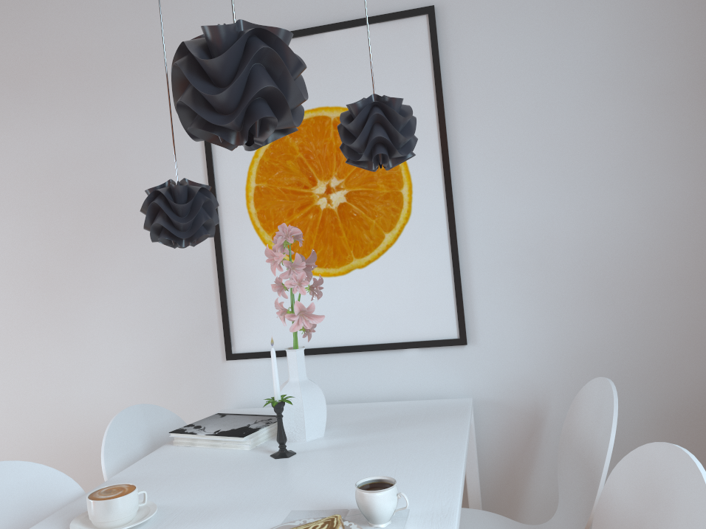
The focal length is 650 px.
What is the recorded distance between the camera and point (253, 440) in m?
1.69

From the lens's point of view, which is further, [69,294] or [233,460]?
[69,294]

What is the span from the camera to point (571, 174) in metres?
1.96

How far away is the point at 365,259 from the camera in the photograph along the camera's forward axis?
82.3 inches

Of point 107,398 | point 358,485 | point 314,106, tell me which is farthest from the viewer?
point 107,398

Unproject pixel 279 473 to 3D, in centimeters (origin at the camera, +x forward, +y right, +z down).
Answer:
(147, -17, 47)

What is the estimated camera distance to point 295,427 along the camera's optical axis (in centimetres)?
170

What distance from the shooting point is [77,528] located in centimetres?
121

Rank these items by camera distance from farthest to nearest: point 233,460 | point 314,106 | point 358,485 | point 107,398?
point 107,398, point 314,106, point 233,460, point 358,485

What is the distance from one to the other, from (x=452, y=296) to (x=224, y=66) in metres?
1.04

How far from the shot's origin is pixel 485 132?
6.59 ft

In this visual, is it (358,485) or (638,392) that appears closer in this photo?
(358,485)

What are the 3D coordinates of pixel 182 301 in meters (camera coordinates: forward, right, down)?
(2.24, -0.58, 0.13)

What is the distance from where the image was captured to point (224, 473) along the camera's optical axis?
1508 mm

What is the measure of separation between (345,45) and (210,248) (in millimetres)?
801

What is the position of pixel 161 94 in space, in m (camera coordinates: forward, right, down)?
(2.23, -0.66, -0.58)

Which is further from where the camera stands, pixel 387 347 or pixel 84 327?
pixel 84 327

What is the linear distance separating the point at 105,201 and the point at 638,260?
175 centimetres

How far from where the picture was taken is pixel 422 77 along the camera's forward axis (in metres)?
2.03

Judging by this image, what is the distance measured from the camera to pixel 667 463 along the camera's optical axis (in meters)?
1.13

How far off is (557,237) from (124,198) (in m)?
1.45

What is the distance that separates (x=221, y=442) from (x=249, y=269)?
642 millimetres

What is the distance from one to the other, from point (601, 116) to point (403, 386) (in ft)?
3.33
